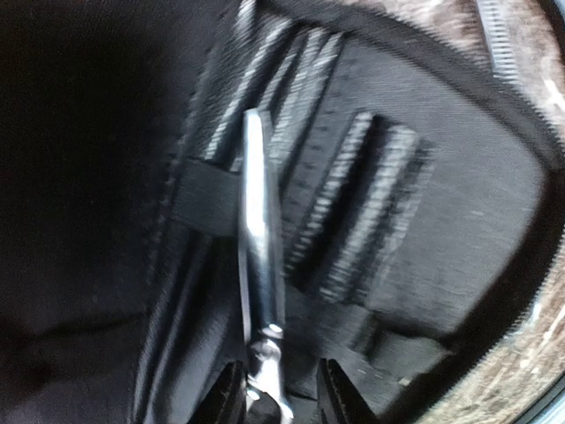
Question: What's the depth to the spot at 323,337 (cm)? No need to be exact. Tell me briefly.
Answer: The spot at 323,337 has a depth from the camera of 10 centimetres.

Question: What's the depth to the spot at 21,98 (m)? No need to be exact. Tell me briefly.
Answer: Seen from the camera, the spot at 21,98 lies at a depth of 0.04 metres.

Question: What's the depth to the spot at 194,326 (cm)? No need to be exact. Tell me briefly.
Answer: In this image, the depth of the spot at 194,326 is roughly 9 centimetres.

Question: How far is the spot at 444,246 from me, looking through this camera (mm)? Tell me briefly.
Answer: The depth of the spot at 444,246 is 84 millimetres.

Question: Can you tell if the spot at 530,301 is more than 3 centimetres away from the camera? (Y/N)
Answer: Y

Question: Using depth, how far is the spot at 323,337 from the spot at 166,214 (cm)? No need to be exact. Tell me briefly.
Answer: The spot at 323,337 and the spot at 166,214 are 6 centimetres apart.

